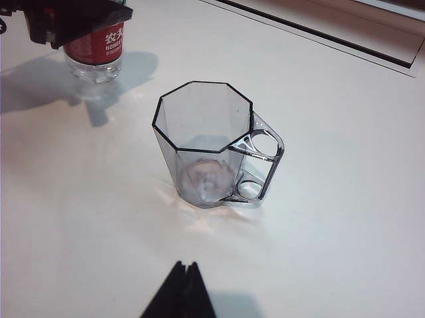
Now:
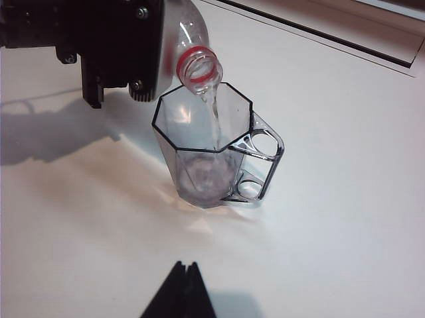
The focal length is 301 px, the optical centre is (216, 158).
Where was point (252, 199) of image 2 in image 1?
[252, 200]
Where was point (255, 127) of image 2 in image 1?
[255, 127]
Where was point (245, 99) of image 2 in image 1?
[245, 100]
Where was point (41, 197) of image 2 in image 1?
[40, 197]
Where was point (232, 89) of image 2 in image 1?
[232, 89]
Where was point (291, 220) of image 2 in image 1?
[291, 220]
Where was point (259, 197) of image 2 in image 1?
[259, 198]
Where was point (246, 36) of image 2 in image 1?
[246, 36]
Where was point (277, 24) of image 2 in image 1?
[277, 24]
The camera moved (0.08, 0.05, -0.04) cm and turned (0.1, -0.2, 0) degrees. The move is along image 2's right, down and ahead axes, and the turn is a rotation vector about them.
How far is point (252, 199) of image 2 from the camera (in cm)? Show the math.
Match in image 1: (252, 200)
Lens distortion: small
Corrected for the turn = (252, 200) rotated by (-0.1, 0.2, 0) degrees = (253, 201)
Disparity in y = 201 − 199 = 2 px, too small to triangulate
Estimated depth ≈ 29.3 cm
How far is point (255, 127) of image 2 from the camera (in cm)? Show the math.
Match in image 1: (255, 127)
Lens distortion: small
Corrected for the turn = (255, 127) rotated by (-0.1, 0.2, 0) degrees = (256, 128)
Disparity in x = 256 − 255 = 1 px, too small to triangulate
Estimated depth ≈ 23.0 cm
